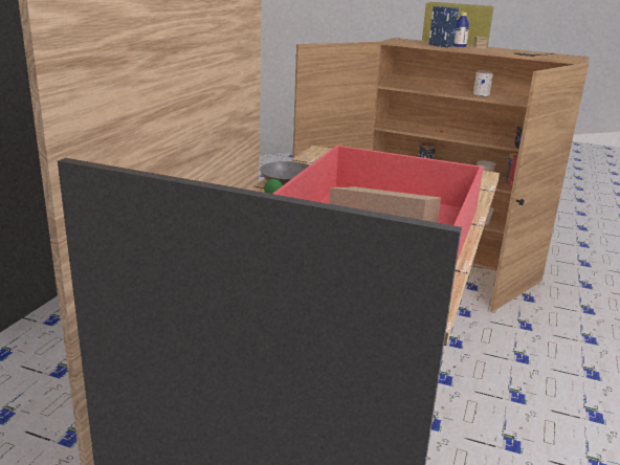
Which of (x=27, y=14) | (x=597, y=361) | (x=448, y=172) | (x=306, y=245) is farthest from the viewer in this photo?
(x=597, y=361)

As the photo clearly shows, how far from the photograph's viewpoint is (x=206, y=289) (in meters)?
1.02

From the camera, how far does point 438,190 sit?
1.67 meters

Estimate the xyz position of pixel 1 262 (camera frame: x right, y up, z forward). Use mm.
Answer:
(-1143, -110, 2348)

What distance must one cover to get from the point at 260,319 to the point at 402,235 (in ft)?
0.93

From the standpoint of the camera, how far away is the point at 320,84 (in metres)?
2.82

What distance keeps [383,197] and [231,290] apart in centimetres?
47.7

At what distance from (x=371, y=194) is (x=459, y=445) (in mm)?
1009

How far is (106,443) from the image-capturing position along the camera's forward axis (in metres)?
1.25

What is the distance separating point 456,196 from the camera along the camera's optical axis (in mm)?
1660

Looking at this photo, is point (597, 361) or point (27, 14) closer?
point (27, 14)

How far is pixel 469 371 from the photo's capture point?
2309mm

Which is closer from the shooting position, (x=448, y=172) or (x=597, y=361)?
(x=448, y=172)

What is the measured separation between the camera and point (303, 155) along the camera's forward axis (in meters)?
2.05

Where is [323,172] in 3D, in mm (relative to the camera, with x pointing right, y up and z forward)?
(34, 157, 1641)

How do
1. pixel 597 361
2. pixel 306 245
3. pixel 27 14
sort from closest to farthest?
pixel 306 245, pixel 27 14, pixel 597 361

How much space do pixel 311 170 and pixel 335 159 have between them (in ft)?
0.63

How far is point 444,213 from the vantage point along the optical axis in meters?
1.62

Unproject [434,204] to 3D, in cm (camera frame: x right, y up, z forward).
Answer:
(28.3, 6.3, 143.2)

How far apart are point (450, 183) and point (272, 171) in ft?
1.66

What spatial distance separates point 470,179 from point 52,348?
5.366ft

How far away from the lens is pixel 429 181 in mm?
1671

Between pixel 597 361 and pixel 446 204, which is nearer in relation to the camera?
pixel 446 204
